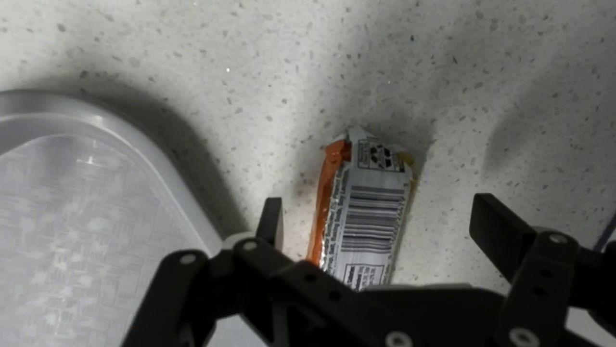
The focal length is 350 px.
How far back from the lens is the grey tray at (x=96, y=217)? about 16.8 centimetres
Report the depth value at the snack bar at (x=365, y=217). about 15.6 centimetres
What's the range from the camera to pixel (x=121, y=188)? about 16.5 centimetres
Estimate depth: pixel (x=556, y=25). about 16.5 centimetres
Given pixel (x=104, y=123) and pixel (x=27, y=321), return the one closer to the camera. pixel (x=104, y=123)
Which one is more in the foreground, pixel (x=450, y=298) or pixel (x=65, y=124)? pixel (x=450, y=298)
